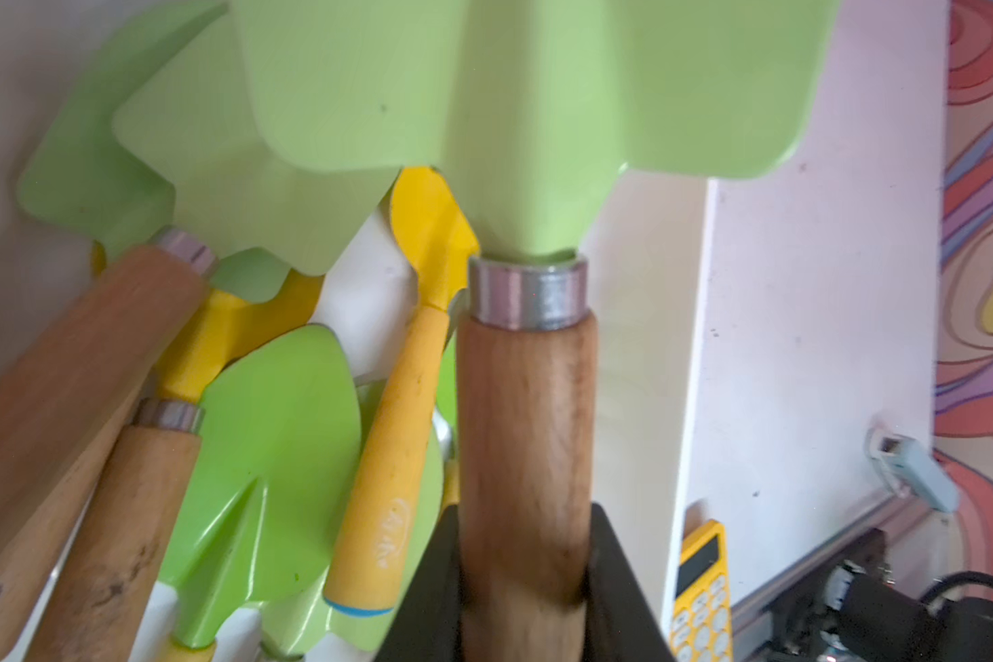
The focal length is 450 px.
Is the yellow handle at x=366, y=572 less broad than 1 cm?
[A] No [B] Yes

[A] No

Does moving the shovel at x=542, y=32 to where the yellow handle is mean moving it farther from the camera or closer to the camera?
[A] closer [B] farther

[B] farther

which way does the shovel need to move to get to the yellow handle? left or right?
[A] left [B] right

[A] left

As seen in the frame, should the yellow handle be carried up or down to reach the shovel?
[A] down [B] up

[B] up

